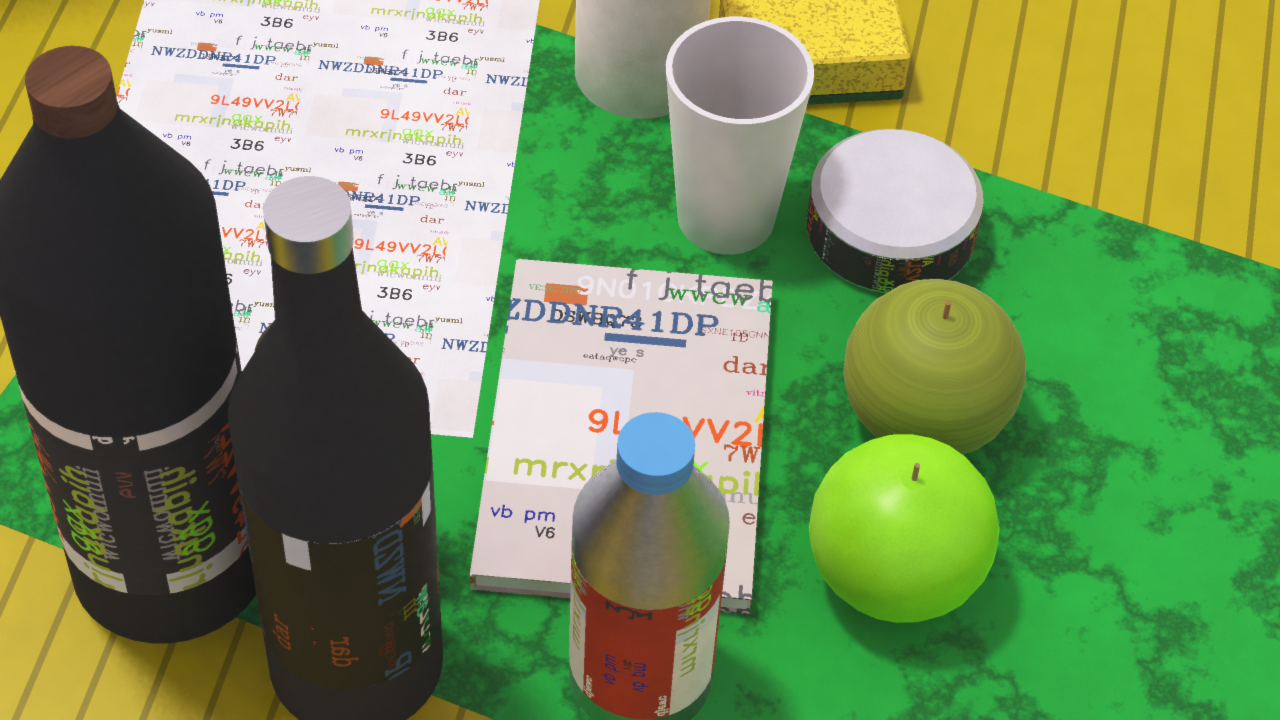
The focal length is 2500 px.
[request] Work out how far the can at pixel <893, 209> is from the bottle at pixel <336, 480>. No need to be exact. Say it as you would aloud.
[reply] sixteen inches
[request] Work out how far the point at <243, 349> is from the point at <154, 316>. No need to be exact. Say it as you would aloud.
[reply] eleven inches
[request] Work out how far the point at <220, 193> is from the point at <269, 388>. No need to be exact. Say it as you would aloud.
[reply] fourteen inches
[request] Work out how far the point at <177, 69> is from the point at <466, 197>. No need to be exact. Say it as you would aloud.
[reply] seven inches
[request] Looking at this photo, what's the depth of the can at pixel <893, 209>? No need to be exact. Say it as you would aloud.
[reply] forty-eight inches
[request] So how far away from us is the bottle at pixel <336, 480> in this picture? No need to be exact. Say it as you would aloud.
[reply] thirty-six inches
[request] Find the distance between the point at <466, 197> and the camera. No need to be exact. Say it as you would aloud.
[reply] fifty inches
